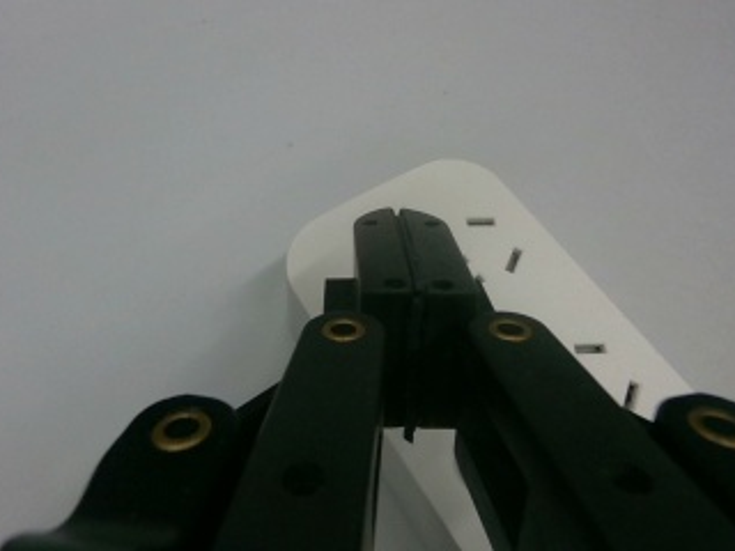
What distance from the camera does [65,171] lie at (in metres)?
0.171

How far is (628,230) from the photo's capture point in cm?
17.5

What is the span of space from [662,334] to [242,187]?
14.5 cm

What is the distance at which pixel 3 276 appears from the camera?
0.497 ft

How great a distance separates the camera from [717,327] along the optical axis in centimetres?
15.9

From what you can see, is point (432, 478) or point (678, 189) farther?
point (678, 189)

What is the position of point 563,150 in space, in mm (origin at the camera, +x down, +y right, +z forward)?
(-48, 75, 190)

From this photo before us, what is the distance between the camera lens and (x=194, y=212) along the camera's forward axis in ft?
0.546

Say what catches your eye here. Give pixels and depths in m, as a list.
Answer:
- power strip [566,311]: 0.124 m

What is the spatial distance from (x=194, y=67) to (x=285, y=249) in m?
0.094

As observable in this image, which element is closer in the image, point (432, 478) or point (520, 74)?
point (432, 478)

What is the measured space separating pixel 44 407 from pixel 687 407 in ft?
0.488

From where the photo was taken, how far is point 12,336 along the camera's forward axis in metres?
0.143

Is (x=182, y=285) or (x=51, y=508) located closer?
(x=51, y=508)

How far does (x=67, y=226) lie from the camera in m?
0.161

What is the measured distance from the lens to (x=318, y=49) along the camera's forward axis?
0.208 m

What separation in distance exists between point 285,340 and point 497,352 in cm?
8.7

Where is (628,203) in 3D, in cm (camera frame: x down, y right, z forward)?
(-2.6, 9.4, 18.0)
